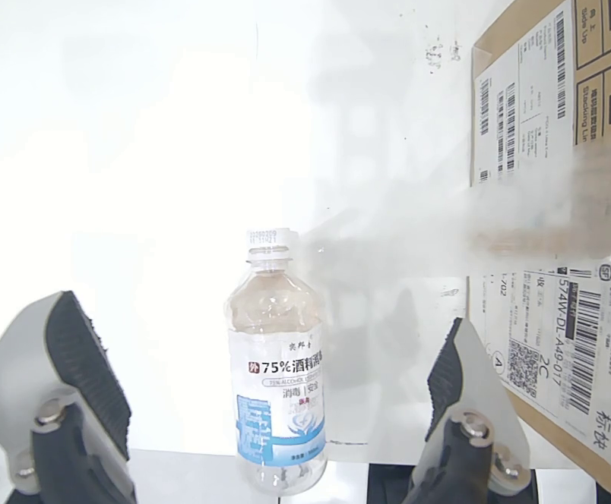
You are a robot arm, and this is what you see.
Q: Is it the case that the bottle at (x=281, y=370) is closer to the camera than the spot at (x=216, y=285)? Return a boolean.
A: True
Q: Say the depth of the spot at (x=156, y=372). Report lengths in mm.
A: It's 279 millimeters away.
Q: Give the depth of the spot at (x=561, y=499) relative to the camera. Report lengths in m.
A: Somewhere near 0.608 meters.
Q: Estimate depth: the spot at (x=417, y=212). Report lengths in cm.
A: Around 28.0 centimeters.
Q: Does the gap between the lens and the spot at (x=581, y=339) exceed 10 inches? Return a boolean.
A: False
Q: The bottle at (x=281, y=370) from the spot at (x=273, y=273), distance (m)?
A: That's roughly 0.064 meters.
